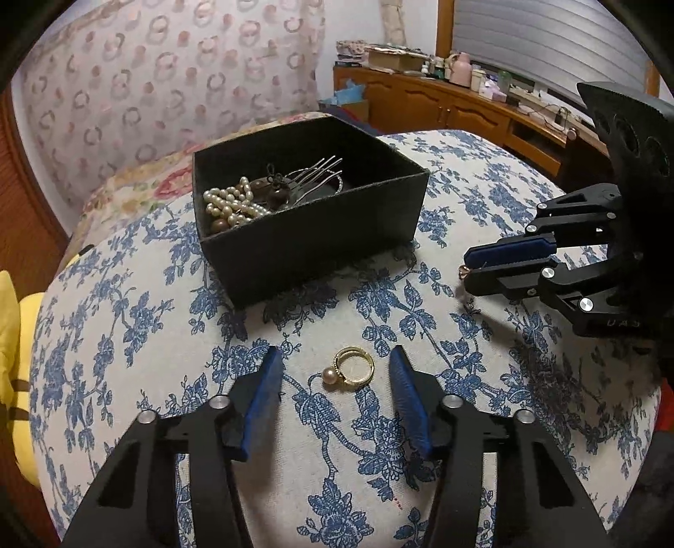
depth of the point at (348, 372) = 4.9 in
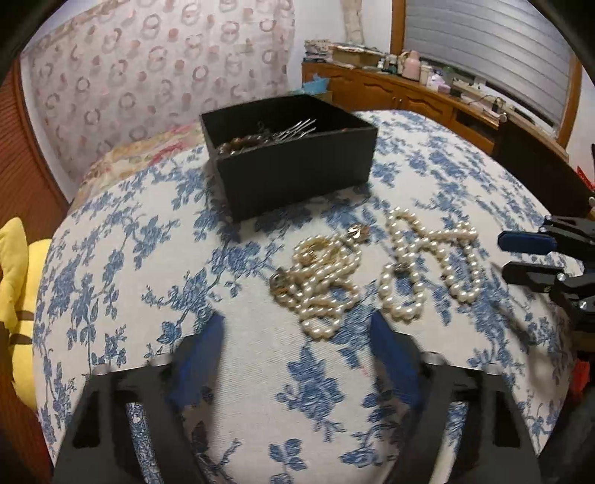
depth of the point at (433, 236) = 6.2 in
